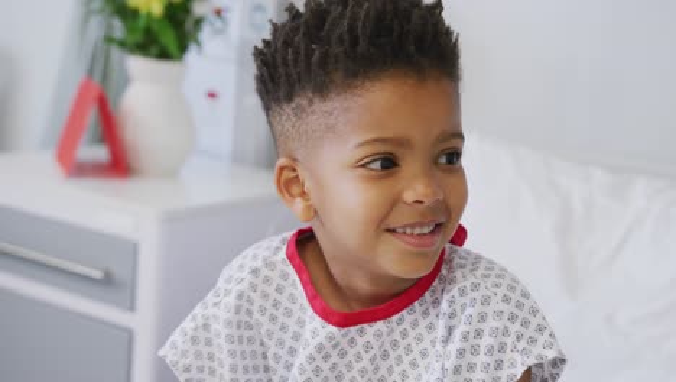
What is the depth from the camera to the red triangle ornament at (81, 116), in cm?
194.3
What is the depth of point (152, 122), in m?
1.962
